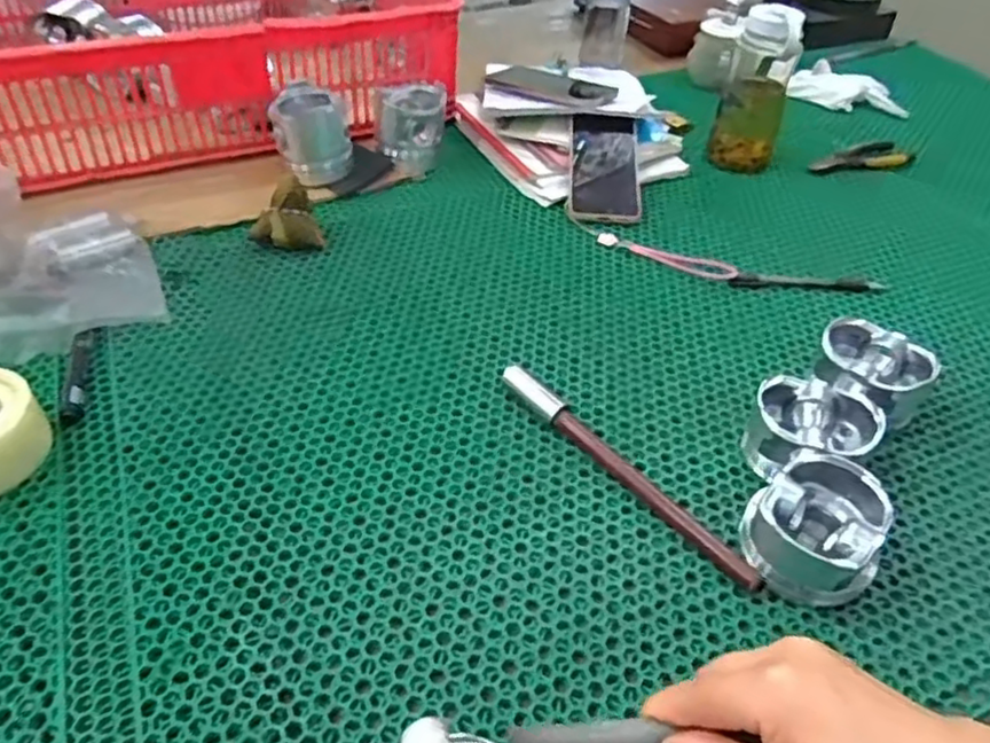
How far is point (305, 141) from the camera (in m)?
0.796
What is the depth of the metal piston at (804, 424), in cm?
54.3
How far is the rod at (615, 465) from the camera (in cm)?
54.2
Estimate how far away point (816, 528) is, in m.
0.455
